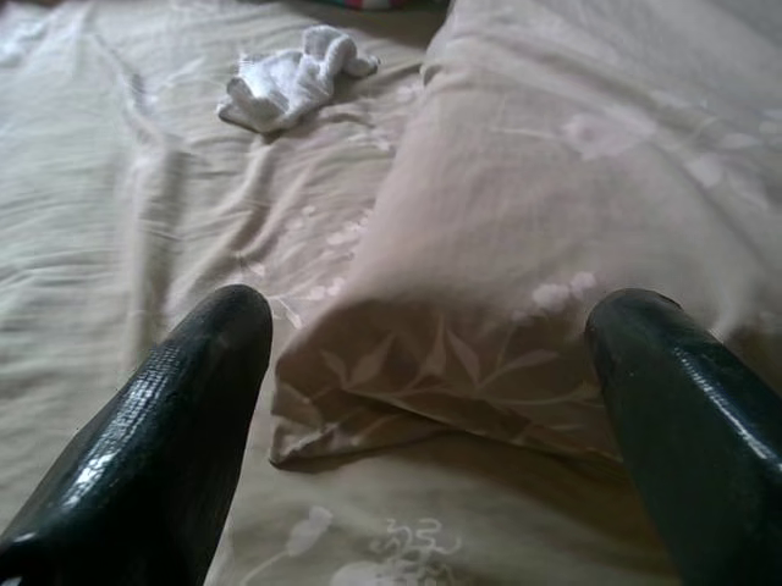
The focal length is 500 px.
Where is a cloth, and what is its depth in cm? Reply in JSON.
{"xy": [275, 88], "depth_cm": 57.2}
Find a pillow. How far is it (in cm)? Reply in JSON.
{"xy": [588, 153], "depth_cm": 30.3}
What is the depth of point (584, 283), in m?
0.243
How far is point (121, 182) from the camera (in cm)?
50.7
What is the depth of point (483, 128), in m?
0.340
